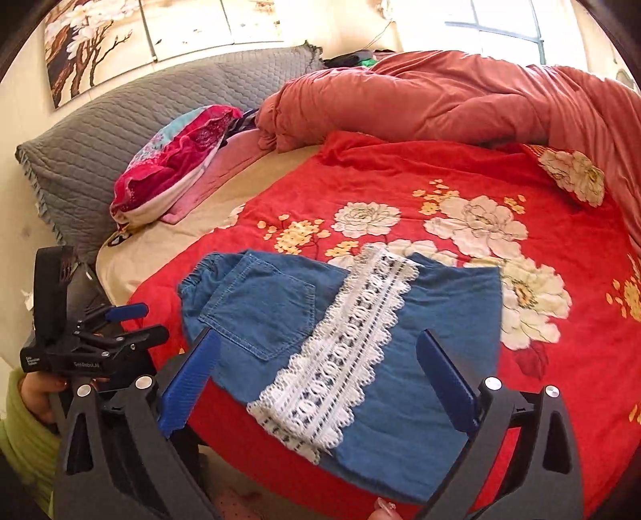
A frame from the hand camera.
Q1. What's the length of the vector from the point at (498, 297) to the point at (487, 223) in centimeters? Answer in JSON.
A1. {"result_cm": 16.9}

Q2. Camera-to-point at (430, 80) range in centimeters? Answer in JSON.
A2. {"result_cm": 46.1}

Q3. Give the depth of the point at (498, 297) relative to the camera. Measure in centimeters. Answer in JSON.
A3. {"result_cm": 19.4}

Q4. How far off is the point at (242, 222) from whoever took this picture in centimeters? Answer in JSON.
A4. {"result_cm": 46.4}

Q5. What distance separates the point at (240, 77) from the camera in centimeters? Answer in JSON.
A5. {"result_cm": 104.6}

